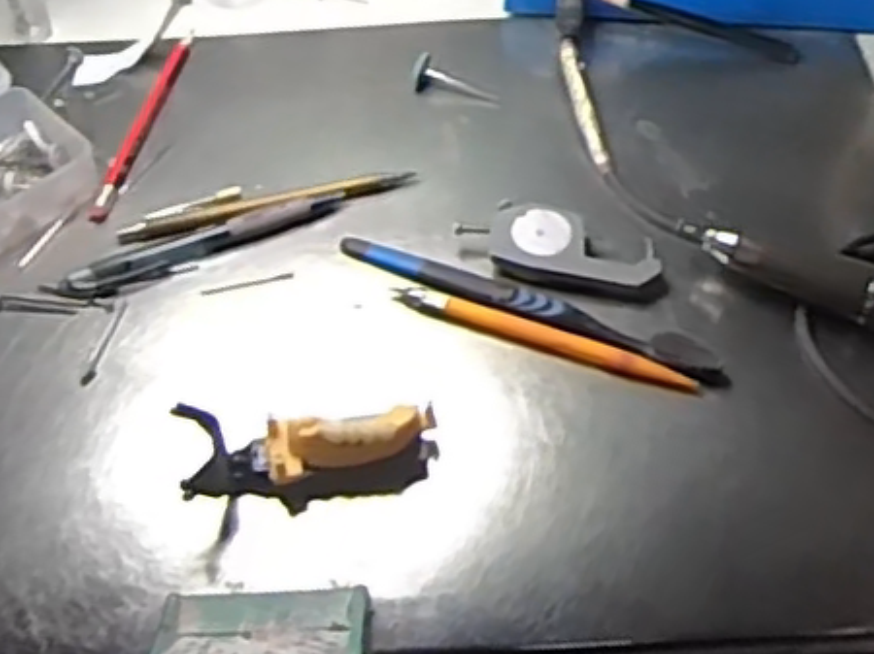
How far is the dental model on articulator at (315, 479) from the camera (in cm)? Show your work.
Opposite edges: (171, 413), (433, 418)
Real size across the view ~ 10.5 cm
Size in the image = sqrt((433 - 171)**2 + (418 - 413)**2) = 262 px
Focal length ~ 1150 px
Depth = focal length * real size / size in the image = 1150 * 10.5 / 262 = 46.1 cm
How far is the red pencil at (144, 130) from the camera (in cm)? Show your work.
Opposite edges: (186, 37), (93, 221)
Real size across the view ~ 11.1 cm
Size in the image = sqrt((186 - 93)**2 + (221 - 37)**2) = 206 px
Depth = focal length * real size / size in the image = 1150 * 11.1 / 206 = 62.0 cm
